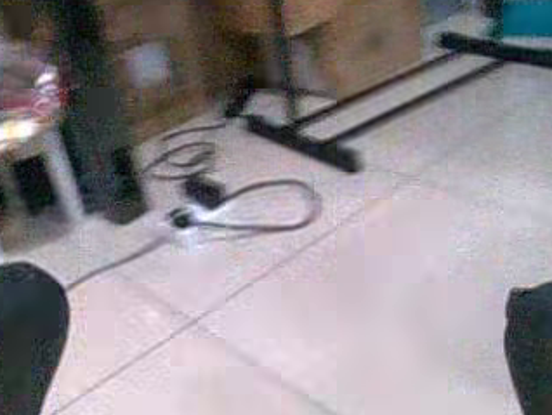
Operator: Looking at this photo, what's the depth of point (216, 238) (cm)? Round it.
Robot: 131 centimetres or so.
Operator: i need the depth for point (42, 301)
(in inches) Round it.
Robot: It's 4 inches away.
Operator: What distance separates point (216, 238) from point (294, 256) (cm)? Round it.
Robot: Around 17 centimetres, point to point.
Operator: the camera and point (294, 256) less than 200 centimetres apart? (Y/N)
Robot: Y
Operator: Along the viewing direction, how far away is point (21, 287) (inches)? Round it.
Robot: The camera is 4 inches from point (21, 287).
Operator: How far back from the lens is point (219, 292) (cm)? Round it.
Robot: Somewhere near 117 centimetres.
